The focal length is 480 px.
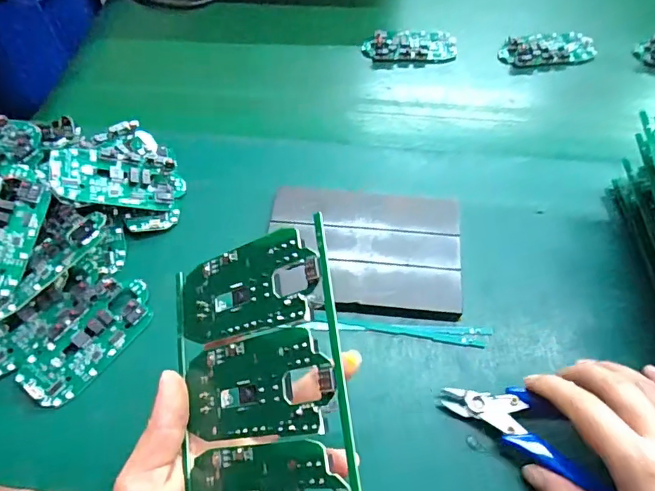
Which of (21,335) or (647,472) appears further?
(21,335)

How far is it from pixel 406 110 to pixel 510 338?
23.7 cm

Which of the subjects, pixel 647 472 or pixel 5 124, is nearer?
pixel 647 472

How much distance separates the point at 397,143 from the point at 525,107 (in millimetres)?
133

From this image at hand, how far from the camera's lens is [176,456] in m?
0.240

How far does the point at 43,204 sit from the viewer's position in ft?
1.129

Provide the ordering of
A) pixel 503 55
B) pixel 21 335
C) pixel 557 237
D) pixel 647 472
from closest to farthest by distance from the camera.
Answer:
pixel 647 472 → pixel 21 335 → pixel 557 237 → pixel 503 55

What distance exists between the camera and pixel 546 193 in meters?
0.392

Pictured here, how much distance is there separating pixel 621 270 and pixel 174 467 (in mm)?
331

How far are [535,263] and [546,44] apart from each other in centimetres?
26.4

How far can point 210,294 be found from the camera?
0.845 feet

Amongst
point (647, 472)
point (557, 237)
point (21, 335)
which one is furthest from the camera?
point (557, 237)

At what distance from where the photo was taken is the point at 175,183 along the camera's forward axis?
398 millimetres

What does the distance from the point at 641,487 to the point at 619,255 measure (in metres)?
0.182

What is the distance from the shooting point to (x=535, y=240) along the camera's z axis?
373 mm

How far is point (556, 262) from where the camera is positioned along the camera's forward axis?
36.4 cm

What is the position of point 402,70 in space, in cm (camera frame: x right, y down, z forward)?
(7.7, -17.9, 49.1)

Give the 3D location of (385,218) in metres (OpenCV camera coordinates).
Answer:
(0.046, -0.021, 0.379)

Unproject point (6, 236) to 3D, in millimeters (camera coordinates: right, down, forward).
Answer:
(-221, -6, 329)

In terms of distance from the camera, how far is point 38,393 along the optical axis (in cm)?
31.4

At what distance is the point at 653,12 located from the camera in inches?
22.89

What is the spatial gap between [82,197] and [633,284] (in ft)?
1.340

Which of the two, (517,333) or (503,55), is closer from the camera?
(517,333)
